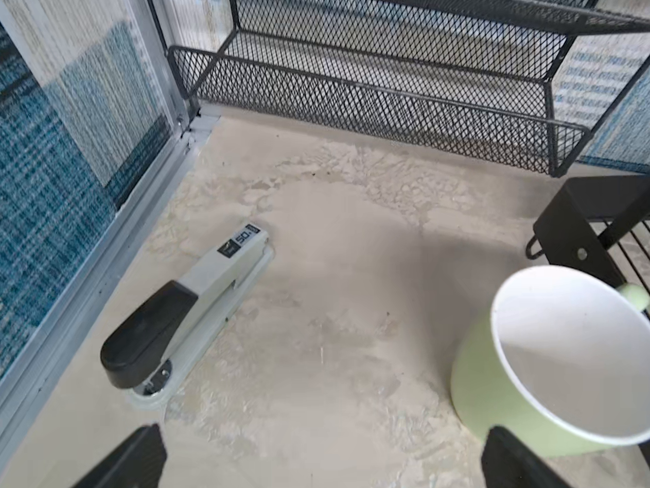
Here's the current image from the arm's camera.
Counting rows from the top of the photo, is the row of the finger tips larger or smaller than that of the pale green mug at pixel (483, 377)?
Larger
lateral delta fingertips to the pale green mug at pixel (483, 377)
8.5 cm to the right
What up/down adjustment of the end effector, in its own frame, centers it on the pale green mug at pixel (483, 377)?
5.2 cm down
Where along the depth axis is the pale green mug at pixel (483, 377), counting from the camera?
Roughly 18.4 cm
